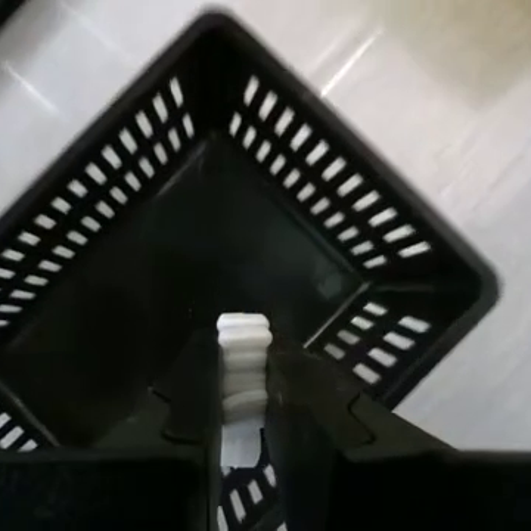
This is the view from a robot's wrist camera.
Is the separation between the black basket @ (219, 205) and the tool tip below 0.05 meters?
no
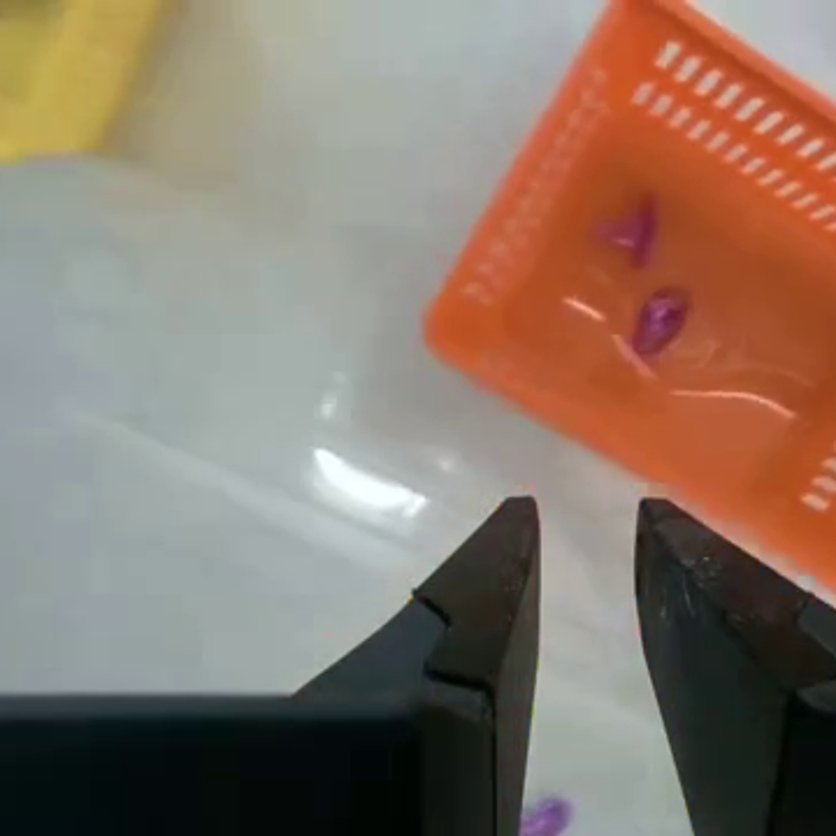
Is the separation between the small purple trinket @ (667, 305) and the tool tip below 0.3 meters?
yes
